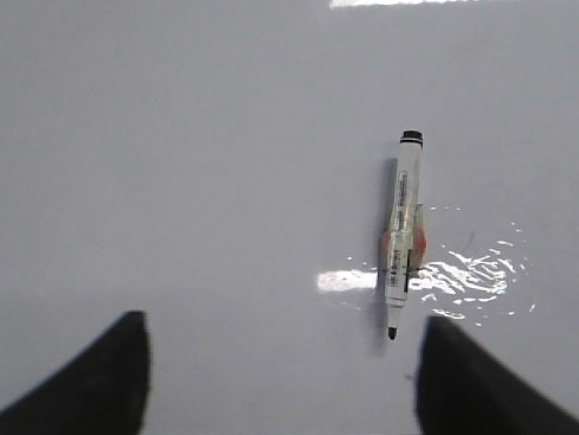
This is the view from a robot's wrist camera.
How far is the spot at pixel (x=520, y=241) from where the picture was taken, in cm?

40.8 cm

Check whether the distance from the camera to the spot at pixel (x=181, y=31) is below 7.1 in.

no

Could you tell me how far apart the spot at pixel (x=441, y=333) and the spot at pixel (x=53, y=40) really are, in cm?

39.4 cm

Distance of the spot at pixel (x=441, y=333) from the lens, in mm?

106 mm

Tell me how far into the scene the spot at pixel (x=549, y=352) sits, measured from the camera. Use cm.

40.0 cm

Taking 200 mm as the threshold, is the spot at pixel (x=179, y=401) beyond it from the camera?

yes

